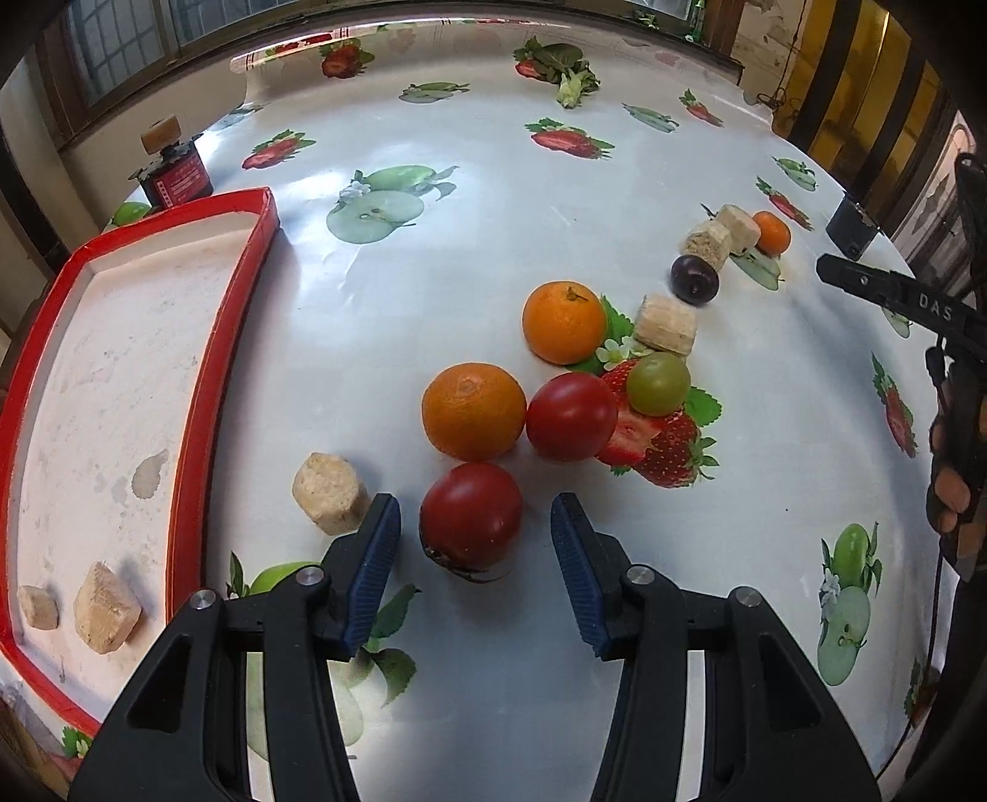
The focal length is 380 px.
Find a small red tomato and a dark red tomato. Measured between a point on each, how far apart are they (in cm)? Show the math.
Small red tomato: at (470, 511), depth ≈ 10.4 cm
Dark red tomato: at (570, 421), depth ≈ 12.0 cm
Offset in the image plane ≈ 4.0 cm
Depth offset = 12.0 - 10.4 = 1.6 cm
Straight-line distance = √(offset in the image plane² + depth offset²) = √(4.0² + 1.6²) = 4.3 cm
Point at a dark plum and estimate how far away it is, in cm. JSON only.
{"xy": [694, 277], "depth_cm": 16.6}
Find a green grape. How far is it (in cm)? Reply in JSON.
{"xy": [659, 380], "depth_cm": 13.5}
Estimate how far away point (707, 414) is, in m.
0.151
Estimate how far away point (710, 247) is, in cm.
17.9
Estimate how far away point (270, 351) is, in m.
0.159
